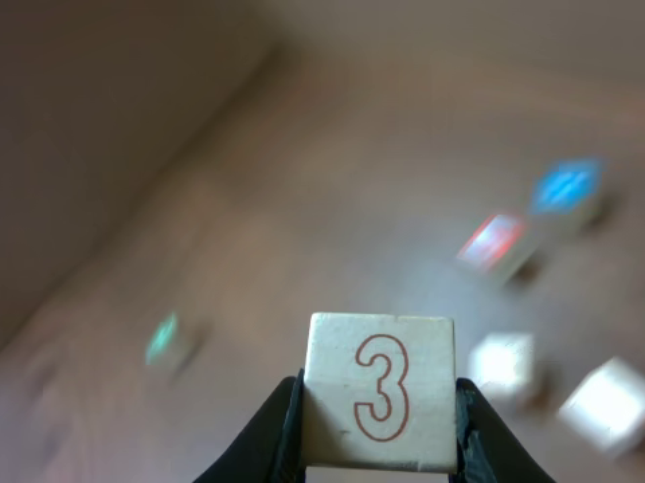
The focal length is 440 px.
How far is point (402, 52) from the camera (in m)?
0.527
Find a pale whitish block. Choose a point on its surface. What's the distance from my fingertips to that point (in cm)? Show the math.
Where the fingertips would meet: at (381, 400), depth ≈ 9.5 cm
Pale whitish block: at (379, 373), depth ≈ 8.8 cm
Ahead = object depth − fingertip depth = 8.8 − 9.5 = -0.7 cm
Right of the fingertips ≈ 0.0 cm
Down from the fingertips ≈ -0.8 cm
Straight-line distance = √(ahead² + right² + down²) = √((-0.7)² + 0.0² + (-0.8)²) = 1.1 cm
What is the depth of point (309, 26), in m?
0.639
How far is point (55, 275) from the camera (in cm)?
72.3
